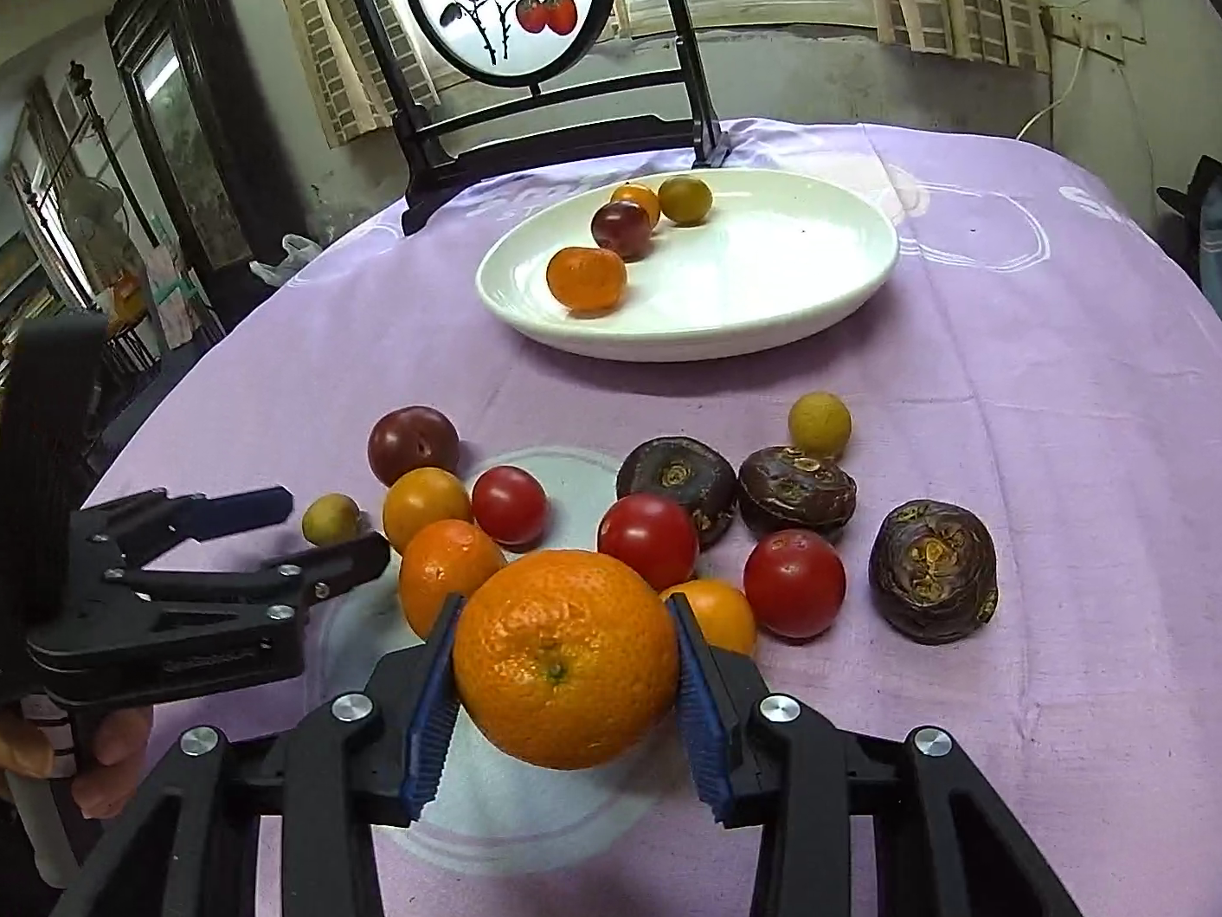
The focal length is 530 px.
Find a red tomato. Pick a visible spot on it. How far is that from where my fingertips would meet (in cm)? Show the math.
Where the fingertips would meet: at (572, 618), depth ≈ 12.9 cm
Red tomato: at (649, 532), depth ≈ 15.0 cm
Forward = object depth - fingertip depth = 15.0 - 12.9 = 2.1 cm
Right of the fingertips ≈ 2.2 cm
Down from the fingertips ≈ -1.9 cm
Total distance = √(forward² + right² + down²) = √(2.1² + 2.2² + (-1.9)²) = 3.6 cm
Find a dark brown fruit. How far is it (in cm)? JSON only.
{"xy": [933, 564], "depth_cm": 12.7}
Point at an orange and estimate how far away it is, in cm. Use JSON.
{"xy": [567, 669], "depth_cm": 8.7}
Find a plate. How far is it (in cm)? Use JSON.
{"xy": [788, 251], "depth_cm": 29.9}
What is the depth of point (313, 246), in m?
1.148
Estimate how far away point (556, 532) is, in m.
0.204
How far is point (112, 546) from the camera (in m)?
0.136
